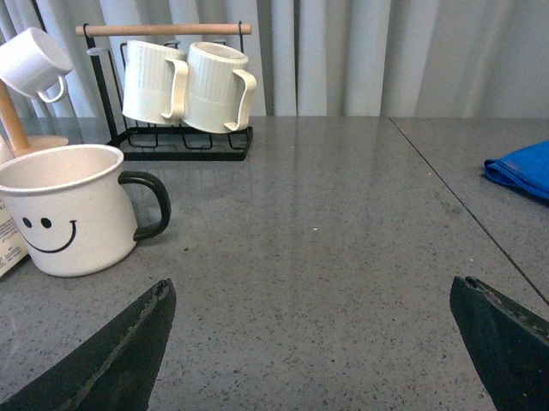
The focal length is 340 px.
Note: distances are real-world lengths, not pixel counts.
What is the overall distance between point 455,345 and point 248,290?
0.15 m

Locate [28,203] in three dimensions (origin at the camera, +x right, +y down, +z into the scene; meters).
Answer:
(-0.175, -0.004, 0.240)

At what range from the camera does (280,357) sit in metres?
0.22

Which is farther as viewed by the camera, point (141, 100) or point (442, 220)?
point (141, 100)

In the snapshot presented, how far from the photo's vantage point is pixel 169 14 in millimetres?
655

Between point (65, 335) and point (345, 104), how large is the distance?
2.129ft

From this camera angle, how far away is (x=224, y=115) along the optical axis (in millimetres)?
451

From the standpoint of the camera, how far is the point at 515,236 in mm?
329

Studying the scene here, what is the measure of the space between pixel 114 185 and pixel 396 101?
24.11 inches

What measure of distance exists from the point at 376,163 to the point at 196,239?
0.29 m

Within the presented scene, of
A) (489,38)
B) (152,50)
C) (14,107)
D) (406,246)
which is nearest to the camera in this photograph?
(406,246)

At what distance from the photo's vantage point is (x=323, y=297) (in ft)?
0.86

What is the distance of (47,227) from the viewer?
25.4 cm

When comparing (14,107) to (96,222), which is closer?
(96,222)

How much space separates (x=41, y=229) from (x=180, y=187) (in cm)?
19.0

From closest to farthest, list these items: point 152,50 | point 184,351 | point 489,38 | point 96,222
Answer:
point 184,351
point 96,222
point 152,50
point 489,38

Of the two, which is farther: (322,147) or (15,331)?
(322,147)

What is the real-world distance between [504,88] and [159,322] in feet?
2.75

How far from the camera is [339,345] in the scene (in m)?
0.22

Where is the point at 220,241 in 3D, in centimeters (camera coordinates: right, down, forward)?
(-5.3, 3.0, 32.8)

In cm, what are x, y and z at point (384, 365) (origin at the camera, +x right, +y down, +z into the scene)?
(6.9, 9.7, 21.2)

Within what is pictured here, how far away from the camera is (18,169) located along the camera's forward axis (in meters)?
0.28

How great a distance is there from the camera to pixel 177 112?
44.5 cm
